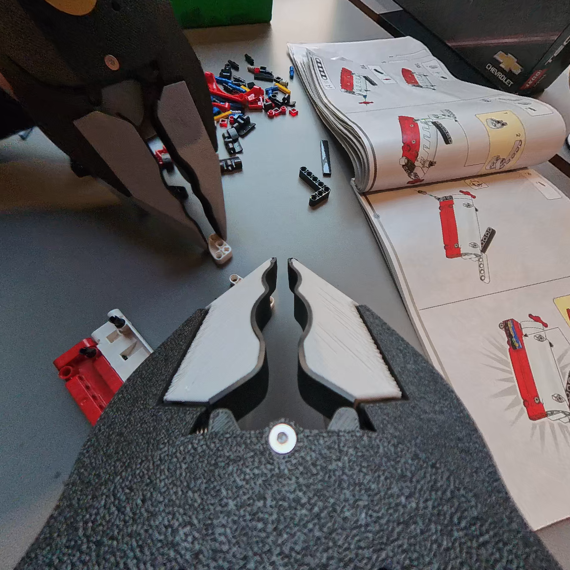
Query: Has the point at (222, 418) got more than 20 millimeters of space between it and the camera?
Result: yes
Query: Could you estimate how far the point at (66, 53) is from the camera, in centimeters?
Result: 11 centimeters
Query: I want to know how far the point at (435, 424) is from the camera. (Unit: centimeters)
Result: 6 centimeters
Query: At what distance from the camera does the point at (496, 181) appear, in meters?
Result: 0.23 meters
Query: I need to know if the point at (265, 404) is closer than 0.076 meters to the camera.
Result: no
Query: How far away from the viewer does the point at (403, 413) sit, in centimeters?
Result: 6 centimeters
